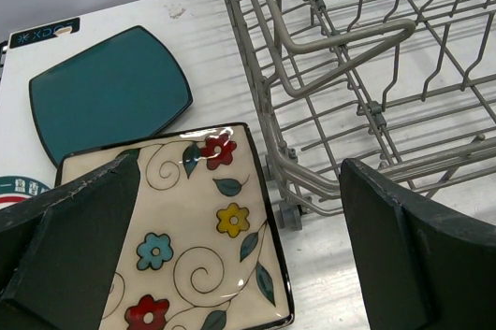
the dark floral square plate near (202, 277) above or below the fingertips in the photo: Below.
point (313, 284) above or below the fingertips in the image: Below.
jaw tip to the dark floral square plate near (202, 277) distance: 221 mm.
